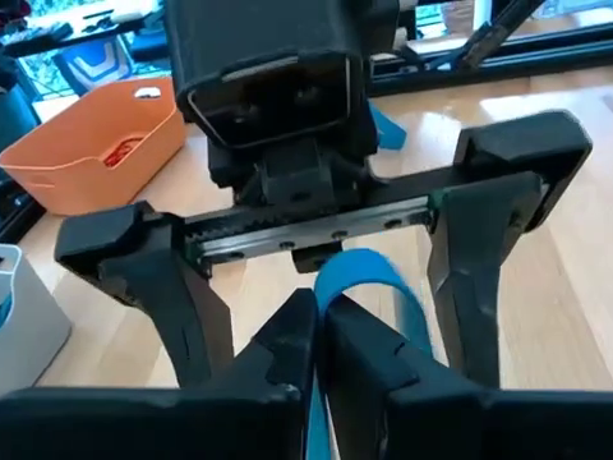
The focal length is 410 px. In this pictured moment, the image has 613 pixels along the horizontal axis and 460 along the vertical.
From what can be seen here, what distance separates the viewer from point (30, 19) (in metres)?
2.05

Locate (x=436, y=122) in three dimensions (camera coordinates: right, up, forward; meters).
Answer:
(0.137, 0.114, 0.448)

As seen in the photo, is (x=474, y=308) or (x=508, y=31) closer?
(x=474, y=308)

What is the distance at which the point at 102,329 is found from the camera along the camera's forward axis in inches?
12.55

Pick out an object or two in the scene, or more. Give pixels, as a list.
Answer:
- blue rubber band (363, 274)

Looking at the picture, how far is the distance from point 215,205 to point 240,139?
11.64 inches

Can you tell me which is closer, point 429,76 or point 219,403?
point 219,403

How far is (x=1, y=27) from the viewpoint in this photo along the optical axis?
6.522ft

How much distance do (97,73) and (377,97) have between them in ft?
10.56

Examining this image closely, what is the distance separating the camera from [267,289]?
31.7cm

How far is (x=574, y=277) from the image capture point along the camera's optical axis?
276mm

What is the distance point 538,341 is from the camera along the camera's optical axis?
248mm

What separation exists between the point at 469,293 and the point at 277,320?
0.07m

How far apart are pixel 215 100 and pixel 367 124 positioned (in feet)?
0.18

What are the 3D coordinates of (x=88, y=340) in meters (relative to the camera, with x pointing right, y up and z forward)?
(-0.172, -0.087, 0.314)

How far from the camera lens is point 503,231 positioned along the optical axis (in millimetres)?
125

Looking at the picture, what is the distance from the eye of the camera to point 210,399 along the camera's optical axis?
0.03 m

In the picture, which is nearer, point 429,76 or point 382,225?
point 382,225
